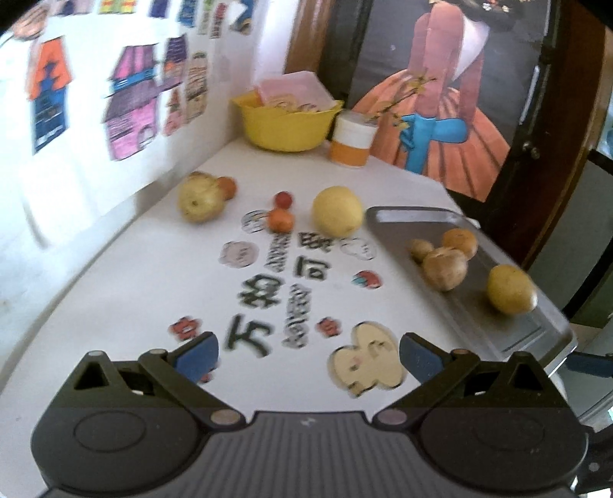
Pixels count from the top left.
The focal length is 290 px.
> What is the distance between the camera and the spot at (305, 156)?
A) 146 mm
B) 1032 mm
C) 281 mm
D) 538 mm
D) 538 mm
> Which is farther out, the pear at (337, 211) or the spot at (423, 211)?
A) the pear at (337, 211)
B) the spot at (423, 211)
B) the spot at (423, 211)
> depth of the yellow bowl at (286, 123)
A) 450 mm
B) 821 mm
A) 450 mm
> Which sits further from the lens, the spot at (108, 223) or the spot at (387, 202)?
A) the spot at (387, 202)
B) the spot at (108, 223)
A) the spot at (387, 202)
> Which of the spot at (124, 303) and the spot at (425, 109) is at the front, depth-wise?
A) the spot at (425, 109)
B) the spot at (124, 303)
B) the spot at (124, 303)
> Need depth of the spot at (318, 200) from the camera.
A) 308 mm
B) 161 mm
C) 1125 mm
D) 589 mm
A) 308 mm
> Tell me the distance between the pear at (337, 211) and the yellow bowl at (286, 123).
A) 149 mm
B) 255 mm
B) 255 mm
